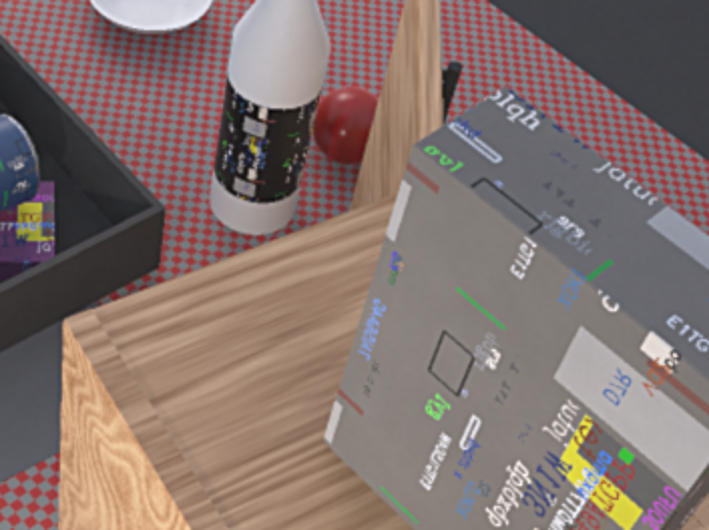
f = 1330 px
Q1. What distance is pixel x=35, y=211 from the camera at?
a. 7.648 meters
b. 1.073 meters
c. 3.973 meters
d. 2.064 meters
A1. b. 1.073 meters

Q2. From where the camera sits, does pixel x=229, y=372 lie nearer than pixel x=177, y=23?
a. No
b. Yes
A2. b. Yes

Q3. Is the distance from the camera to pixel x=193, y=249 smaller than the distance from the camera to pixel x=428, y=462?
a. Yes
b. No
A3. b. No

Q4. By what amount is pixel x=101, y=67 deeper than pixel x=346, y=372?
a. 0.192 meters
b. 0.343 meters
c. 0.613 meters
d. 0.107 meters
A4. c. 0.613 meters

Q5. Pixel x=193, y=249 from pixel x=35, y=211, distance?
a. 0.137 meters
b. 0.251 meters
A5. a. 0.137 meters

